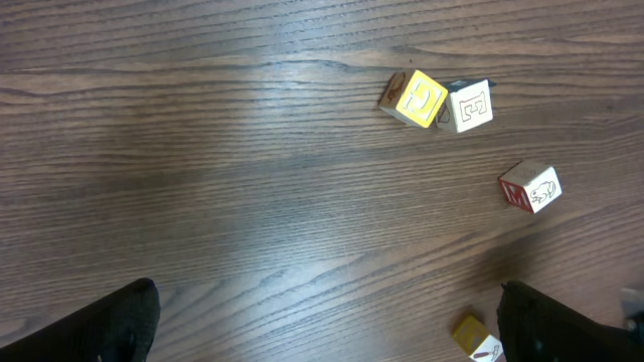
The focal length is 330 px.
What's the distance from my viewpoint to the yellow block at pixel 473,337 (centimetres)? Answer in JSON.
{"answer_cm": 31.1}
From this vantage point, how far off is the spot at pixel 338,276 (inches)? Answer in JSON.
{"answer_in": 11.1}
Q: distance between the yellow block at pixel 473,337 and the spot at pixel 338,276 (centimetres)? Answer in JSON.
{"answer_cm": 15.1}
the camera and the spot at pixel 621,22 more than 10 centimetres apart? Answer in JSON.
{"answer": true}
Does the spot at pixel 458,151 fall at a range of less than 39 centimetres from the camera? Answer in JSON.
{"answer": true}
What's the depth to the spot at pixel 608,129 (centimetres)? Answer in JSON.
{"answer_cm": 30.6}
